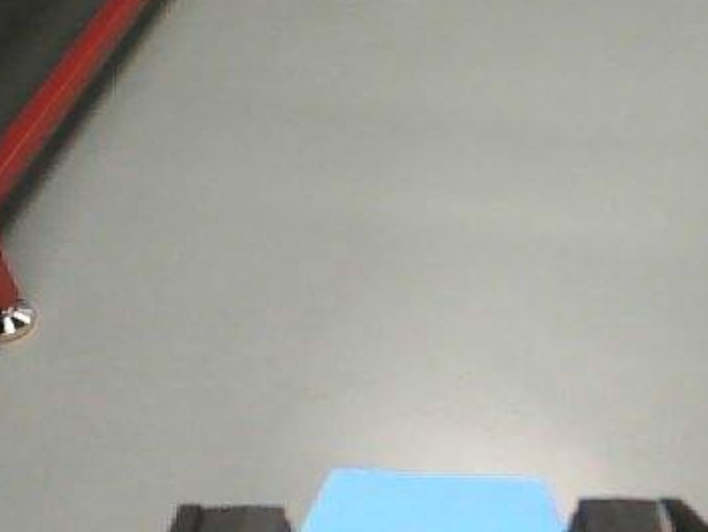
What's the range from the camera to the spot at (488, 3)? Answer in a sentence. The range from the camera to the spot at (488, 3) is 2.322 m.
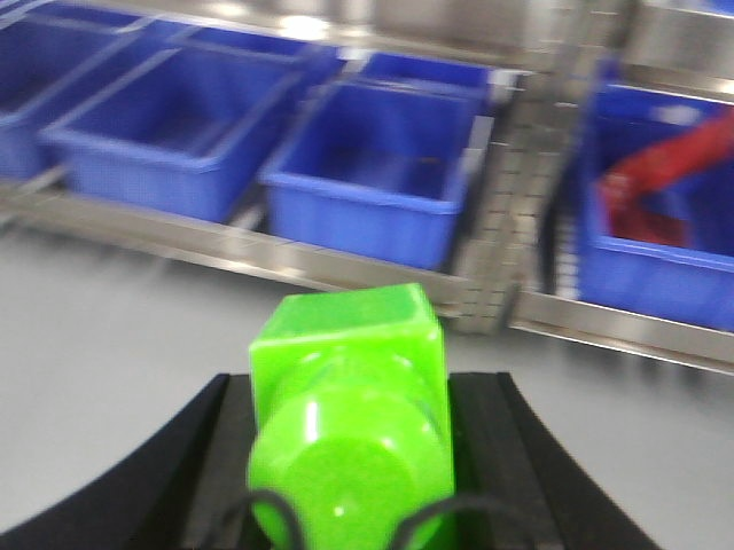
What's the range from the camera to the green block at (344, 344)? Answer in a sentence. The range from the camera to the green block at (344, 344) is 0.099 m.
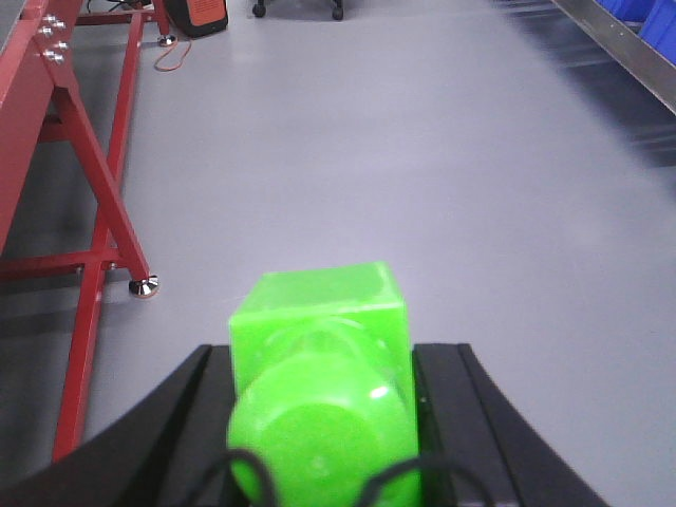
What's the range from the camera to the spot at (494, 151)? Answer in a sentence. The range from the camera to the spot at (494, 151) is 1.878 m.
